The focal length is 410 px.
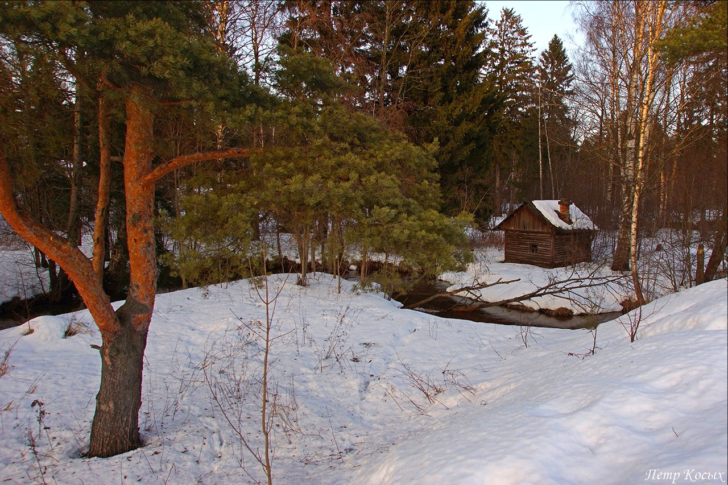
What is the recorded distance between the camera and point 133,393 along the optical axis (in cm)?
444

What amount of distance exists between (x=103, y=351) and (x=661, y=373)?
5053mm

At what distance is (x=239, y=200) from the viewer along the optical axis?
23.1 feet

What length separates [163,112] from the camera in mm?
5074

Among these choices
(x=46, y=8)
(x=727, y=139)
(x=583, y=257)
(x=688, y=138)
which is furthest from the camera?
(x=583, y=257)

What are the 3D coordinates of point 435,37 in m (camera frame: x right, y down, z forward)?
(3.49, -10.05, 19.92)

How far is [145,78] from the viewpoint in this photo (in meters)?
4.05

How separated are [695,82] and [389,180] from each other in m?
4.75

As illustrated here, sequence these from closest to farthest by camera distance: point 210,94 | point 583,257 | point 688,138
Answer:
point 210,94 < point 688,138 < point 583,257

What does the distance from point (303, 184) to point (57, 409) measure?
14.3 ft

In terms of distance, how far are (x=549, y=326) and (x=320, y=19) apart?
13.4 meters

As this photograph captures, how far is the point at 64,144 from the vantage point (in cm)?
761

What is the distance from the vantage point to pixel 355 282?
12672 millimetres

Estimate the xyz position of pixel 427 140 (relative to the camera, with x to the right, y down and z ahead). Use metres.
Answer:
(3.13, -5.06, 20.09)

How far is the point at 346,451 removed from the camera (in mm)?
4613

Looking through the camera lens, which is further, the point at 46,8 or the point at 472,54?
the point at 472,54

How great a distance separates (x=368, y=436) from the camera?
16.2 ft

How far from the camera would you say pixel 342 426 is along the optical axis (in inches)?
204

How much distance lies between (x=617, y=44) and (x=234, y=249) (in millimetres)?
12225

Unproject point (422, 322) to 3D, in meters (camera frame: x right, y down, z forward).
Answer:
(1.34, 1.83, 9.30)

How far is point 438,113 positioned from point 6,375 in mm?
18256

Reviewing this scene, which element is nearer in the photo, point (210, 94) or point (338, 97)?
point (210, 94)

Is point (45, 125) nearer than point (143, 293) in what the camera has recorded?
No
